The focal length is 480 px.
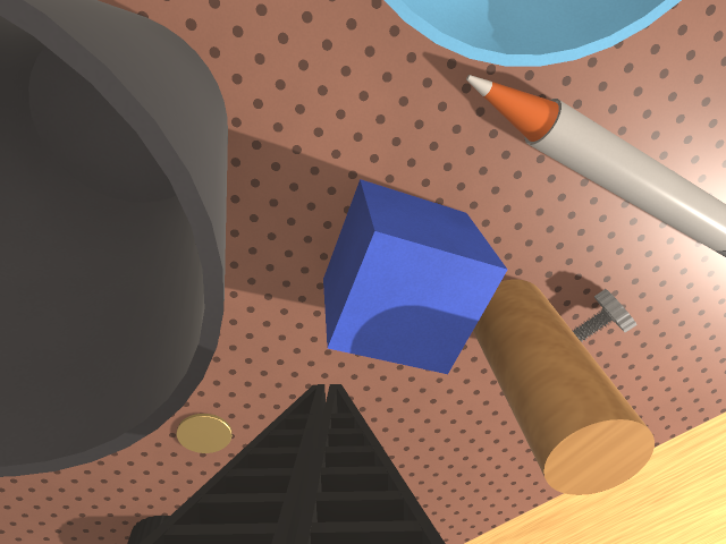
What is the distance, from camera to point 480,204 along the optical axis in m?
0.18

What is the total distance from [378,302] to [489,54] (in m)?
0.08

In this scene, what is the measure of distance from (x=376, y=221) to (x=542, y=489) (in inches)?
8.73

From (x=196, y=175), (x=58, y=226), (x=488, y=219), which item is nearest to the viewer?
(x=196, y=175)

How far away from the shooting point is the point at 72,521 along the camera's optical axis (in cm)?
25.3

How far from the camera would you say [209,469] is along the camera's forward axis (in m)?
0.24

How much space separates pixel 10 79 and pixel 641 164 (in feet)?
0.65

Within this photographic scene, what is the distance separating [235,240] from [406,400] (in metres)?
0.11

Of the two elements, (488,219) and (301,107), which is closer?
(301,107)

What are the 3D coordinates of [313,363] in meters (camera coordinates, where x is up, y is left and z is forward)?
(-0.041, 0.022, 0.215)

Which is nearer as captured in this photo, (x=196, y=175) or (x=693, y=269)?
(x=196, y=175)

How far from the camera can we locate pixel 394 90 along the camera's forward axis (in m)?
0.16

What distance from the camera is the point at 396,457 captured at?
0.830 ft

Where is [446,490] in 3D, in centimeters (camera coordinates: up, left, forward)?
(-12.3, -4.7, 27.1)

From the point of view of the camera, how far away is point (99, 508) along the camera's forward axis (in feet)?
0.82

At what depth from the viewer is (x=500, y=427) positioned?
9.83 inches

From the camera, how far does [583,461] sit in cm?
14.5
